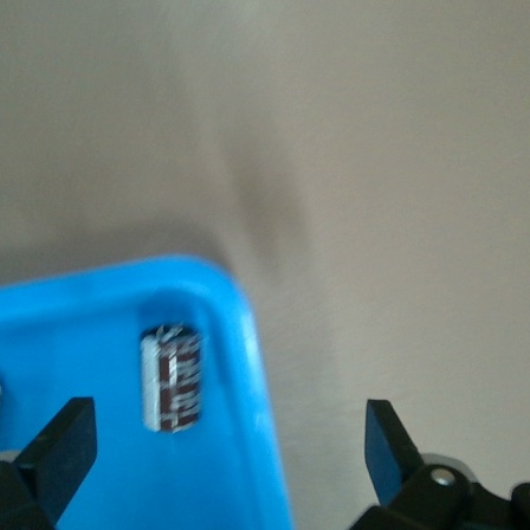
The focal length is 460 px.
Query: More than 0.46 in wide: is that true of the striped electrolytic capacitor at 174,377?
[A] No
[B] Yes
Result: B
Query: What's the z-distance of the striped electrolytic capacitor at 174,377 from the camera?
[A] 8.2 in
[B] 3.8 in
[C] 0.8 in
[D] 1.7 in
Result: A
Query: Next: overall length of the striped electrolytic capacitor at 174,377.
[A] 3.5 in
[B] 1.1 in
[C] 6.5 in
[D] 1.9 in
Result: D
